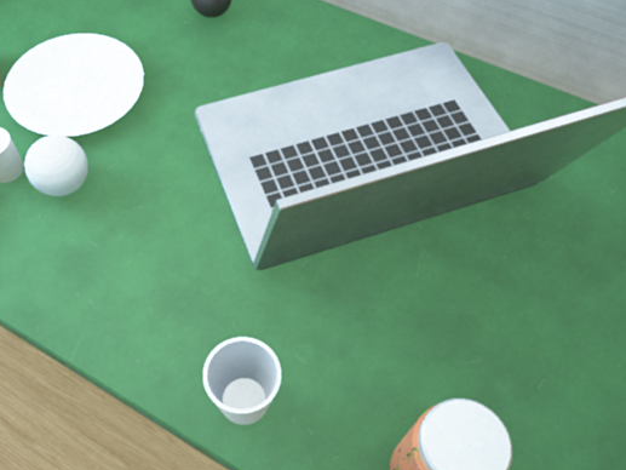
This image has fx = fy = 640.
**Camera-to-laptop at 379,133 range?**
roughly 76.0 cm

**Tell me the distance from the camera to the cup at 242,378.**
roughly 60.6 cm

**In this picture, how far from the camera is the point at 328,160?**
roughly 73.4 cm

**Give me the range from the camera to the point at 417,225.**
roughly 71.2 cm

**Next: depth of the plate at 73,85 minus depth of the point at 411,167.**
roughly 29.4 cm

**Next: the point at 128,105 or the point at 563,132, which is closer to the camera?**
the point at 563,132

